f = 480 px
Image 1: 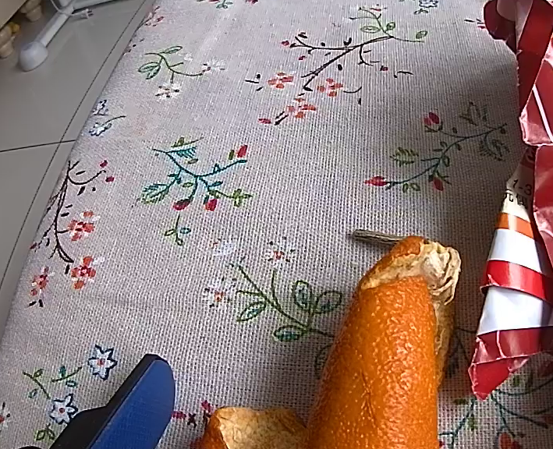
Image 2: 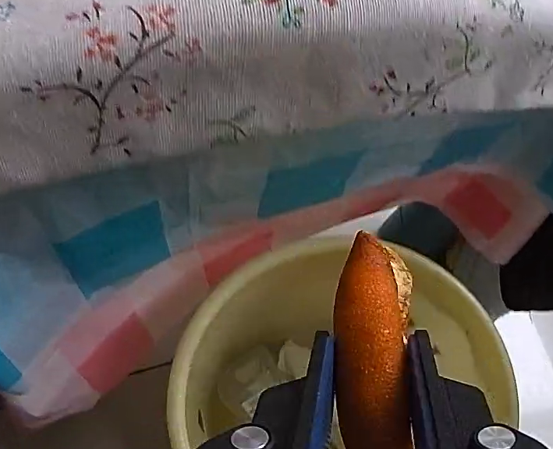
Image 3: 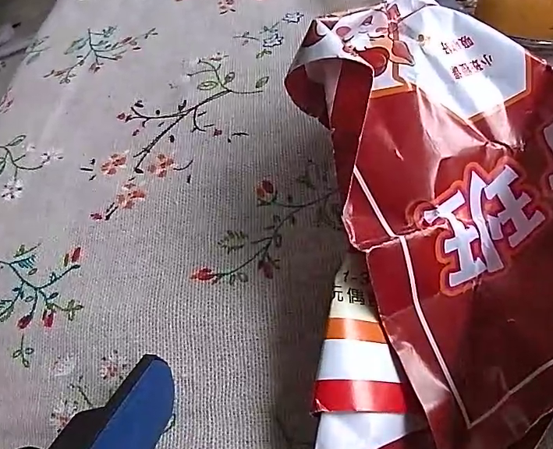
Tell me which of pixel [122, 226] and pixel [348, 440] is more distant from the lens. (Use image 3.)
Pixel [122, 226].
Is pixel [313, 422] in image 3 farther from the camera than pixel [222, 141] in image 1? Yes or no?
No.
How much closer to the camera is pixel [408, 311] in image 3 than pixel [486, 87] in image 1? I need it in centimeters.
6.0 cm.
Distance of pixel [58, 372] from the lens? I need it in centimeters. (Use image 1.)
Approximately 12.4 cm.
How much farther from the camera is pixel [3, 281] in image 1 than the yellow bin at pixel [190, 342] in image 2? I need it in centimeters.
46.3 cm.
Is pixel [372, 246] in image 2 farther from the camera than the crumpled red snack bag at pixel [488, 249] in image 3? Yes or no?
Yes.
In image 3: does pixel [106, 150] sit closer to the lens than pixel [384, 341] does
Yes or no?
No.
